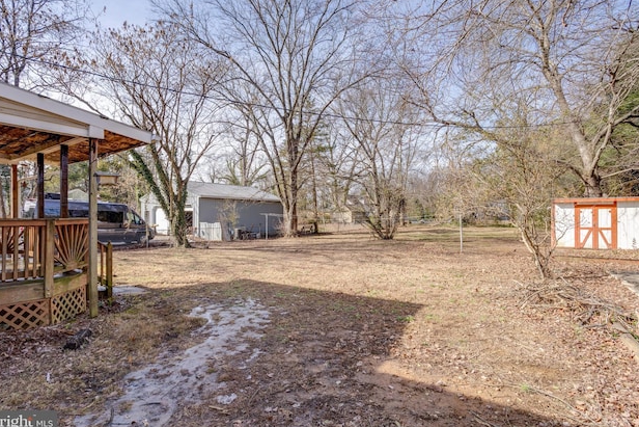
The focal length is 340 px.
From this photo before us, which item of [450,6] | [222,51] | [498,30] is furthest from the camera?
[222,51]

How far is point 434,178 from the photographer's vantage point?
14134mm

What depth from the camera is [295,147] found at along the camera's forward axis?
2042cm

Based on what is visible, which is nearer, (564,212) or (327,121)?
(564,212)

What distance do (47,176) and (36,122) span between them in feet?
62.9

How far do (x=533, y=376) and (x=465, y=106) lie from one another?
9861 mm

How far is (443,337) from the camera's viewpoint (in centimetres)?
434

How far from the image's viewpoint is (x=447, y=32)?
13.4 ft

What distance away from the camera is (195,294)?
6.66m

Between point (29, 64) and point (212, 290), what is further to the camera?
point (29, 64)

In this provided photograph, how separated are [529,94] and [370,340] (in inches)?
317

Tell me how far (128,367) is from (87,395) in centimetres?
57

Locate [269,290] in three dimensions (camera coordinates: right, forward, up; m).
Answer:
(-1.04, 7.04, -1.58)

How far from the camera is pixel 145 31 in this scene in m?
12.7

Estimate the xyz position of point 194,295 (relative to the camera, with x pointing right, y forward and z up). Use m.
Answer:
(-2.41, 6.57, -1.58)

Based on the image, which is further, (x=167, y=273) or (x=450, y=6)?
(x=167, y=273)

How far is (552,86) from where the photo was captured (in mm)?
9137

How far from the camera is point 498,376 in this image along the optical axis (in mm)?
3252

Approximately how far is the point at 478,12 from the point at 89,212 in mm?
5756

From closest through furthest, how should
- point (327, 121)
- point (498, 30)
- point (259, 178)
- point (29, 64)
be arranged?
point (498, 30)
point (29, 64)
point (327, 121)
point (259, 178)

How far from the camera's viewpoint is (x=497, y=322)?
486 centimetres

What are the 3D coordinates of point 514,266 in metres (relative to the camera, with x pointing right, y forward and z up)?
(5.30, 9.35, -1.44)

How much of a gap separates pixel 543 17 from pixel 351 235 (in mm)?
17102
